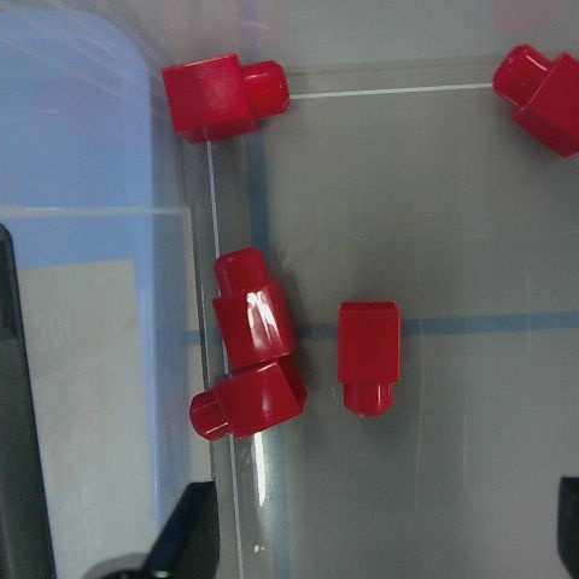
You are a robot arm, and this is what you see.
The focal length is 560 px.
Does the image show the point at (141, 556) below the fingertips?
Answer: Yes
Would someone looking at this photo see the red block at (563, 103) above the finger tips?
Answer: Yes
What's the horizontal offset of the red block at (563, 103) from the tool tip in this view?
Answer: 0.093 metres to the right
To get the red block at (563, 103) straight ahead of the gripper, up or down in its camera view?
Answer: Up
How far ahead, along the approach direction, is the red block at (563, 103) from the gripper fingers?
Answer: About 0.123 metres
